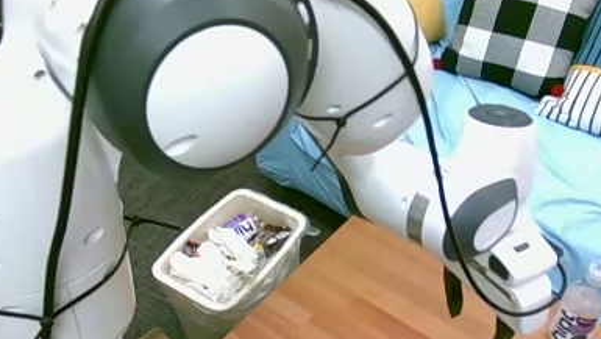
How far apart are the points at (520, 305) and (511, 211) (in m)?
0.13
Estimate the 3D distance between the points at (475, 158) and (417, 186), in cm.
6.3
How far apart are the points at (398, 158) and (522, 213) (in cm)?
16.1
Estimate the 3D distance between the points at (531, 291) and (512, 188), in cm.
13.8
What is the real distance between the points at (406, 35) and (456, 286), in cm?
49.3
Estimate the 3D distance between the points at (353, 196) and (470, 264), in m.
0.20
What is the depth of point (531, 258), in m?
0.68
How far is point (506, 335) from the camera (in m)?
0.79
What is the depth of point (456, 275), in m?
0.83
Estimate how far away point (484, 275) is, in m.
0.75
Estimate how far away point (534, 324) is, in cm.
71.2
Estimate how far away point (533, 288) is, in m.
0.69
